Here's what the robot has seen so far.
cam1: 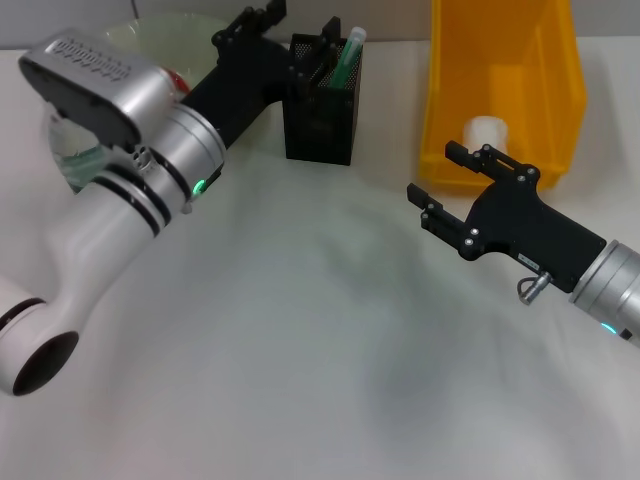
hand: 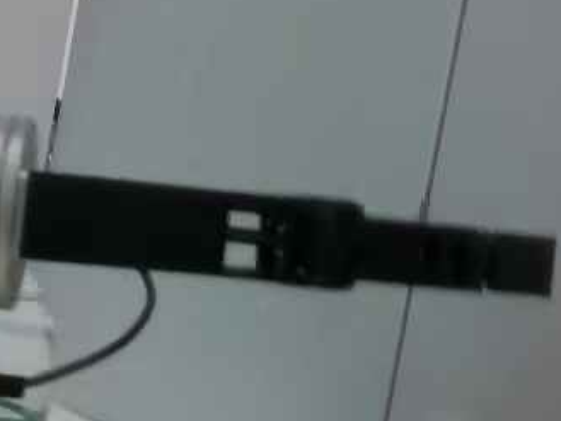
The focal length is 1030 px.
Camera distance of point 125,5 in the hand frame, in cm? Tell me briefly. Close to 84.9 cm.
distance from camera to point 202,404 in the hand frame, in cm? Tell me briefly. Close to 72.8 cm.
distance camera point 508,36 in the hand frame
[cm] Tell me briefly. 58.2 cm or so.
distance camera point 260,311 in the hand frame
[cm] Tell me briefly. Its depth is about 69.8 cm.
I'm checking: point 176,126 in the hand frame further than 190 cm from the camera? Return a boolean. false
